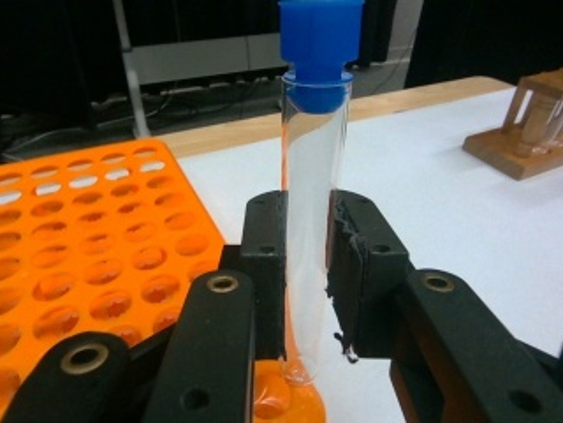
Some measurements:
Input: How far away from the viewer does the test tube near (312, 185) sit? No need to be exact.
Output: 7 centimetres
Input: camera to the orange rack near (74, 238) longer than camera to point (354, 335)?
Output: yep
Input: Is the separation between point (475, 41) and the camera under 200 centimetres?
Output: yep
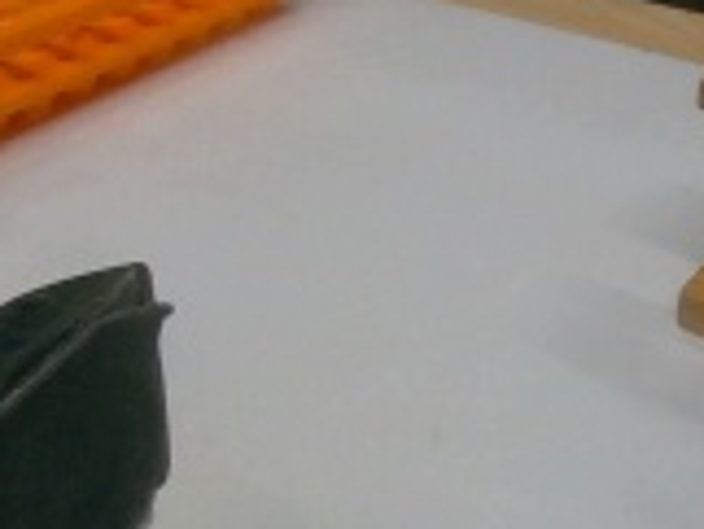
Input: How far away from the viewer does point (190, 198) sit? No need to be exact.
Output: 38 centimetres
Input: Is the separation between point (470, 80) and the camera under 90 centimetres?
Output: yep
